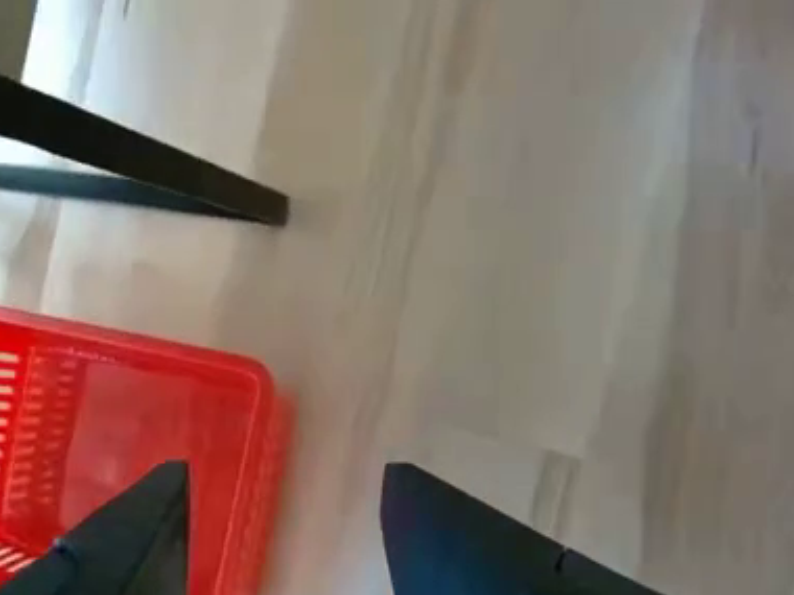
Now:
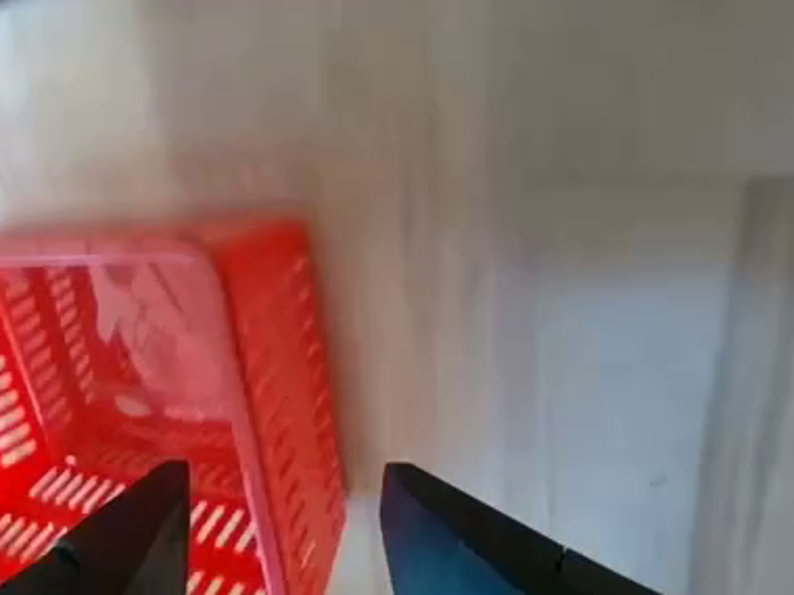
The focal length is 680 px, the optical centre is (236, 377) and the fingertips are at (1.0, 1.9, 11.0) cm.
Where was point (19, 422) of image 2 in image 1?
out of view
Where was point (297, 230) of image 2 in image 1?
[293, 397]
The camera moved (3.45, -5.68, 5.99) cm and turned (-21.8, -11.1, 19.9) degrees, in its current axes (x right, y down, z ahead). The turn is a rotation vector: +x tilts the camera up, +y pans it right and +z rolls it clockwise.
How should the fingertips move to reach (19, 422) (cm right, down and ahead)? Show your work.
In image 1: out of view, so can't triangulate
Estimated depth ≈ 24.9 cm
Right of the camera = (x − centre x) × depth ÷ focal length = (19 − 236) × 24.9 ÷ 680 = -7.9 cm
Down from the camera = (y − centre y) × depth ÷ focal length = (422 − 377) × 24.9 ÷ 680 = 1.6 cm
Offset = (right, down, depth) − fingertips = (-7.9, 1.6, 24.9) − (1.0, 1.9, 11.0) = (-8.9, -0.3, 13.9) cm
Would closing now pinch that exact spot? no
